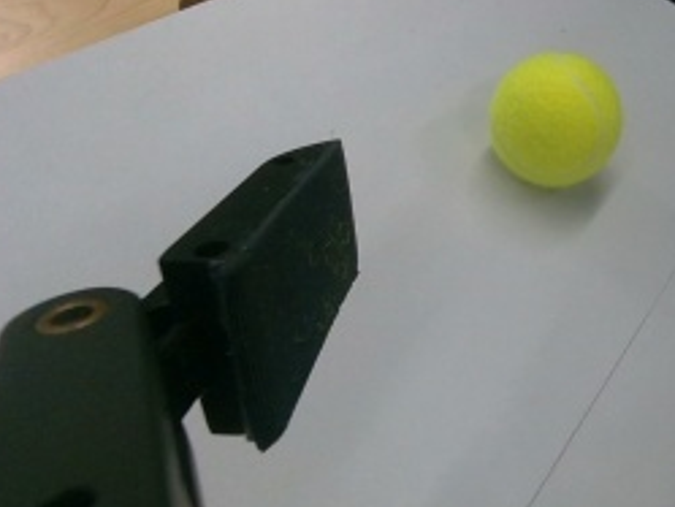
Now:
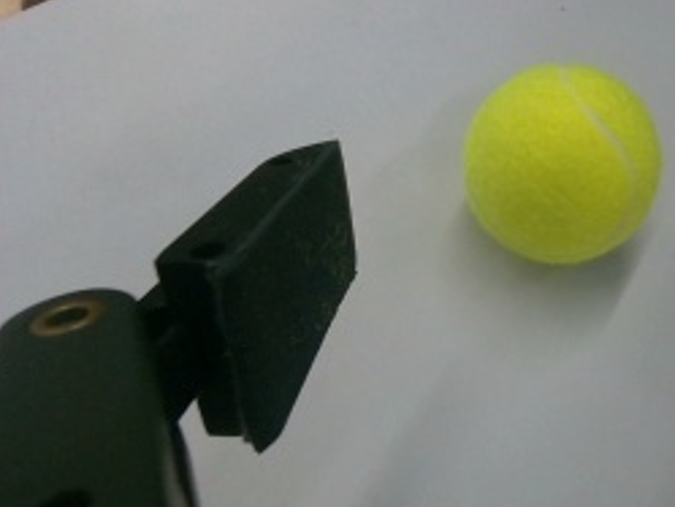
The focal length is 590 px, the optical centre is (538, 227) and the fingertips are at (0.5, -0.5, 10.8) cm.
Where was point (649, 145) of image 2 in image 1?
[613, 102]
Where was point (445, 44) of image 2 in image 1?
[475, 49]
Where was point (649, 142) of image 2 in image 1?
[614, 102]
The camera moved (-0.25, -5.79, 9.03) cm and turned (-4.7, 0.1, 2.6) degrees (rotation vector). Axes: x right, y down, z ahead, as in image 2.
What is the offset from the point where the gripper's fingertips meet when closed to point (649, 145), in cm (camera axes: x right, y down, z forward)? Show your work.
Same point in image 1: (613, 102)
Lens distortion: small
Corrected for the turn = (613, 102) rotated by (4.7, -0.1, -2.6) degrees = (607, 47)
Parallax in y = 47 − 145 = -98 px
Pixels from centre = 47 − 227 = -180 px
Depth = (focal length × move down − pixels from centre × move ahead) / parallax = (590 × (-5.79) − (-180) × 9.03) / (-98) = (-3416.1 − (-1625.4)) / (-98) = -1790.7 / (-98) = 18.3 cm
Right of the camera = (x − centre x) × depth / focal length = (649 − 538) × 18.3 / 590 = 3.4 cm
Down from the camera = (y − centre y) × depth / focal length = (145 − 227) × 18.3 / 590 = -2.5 cm
Offset = (right, down, depth) − fingertips = (3.4, -2.5, 18.3) − (0.5, -0.5, 10.8) = (2.9, -2.0, 7.5) cm
Would the fingertips close on that exact spot? no
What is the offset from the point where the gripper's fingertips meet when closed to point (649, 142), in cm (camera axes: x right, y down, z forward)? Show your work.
Same point in image 1: (614, 102)
Lens distortion: small
Corrected for the turn = (614, 102) rotated by (4.7, -0.1, -2.6) degrees = (608, 47)
Parallax in y = 47 − 142 = -95 px
Pixels from centre = 47 − 227 = -180 px
Depth = (focal length × move down − pixels from centre × move ahead) / parallax = (590 × (-5.79) − (-180) × 9.03) / (-95) = (-3416.1 − (-1625.4)) / (-95) = -1790.7 / (-95) = 18.8 cm
Right of the camera = (x − centre x) × depth / focal length = (649 − 538) × 18.8 / 590 = 3.5 cm
Down from the camera = (y − centre y) × depth / focal length = (142 − 227) × 18.8 / 590 = -2.7 cm
Offset = (right, down, depth) − fingertips = (3.5, -2.7, 18.8) − (0.5, -0.5, 10.8) = (3.0, -2.2, 8.0) cm
Would the fingertips close on that exact spot? no
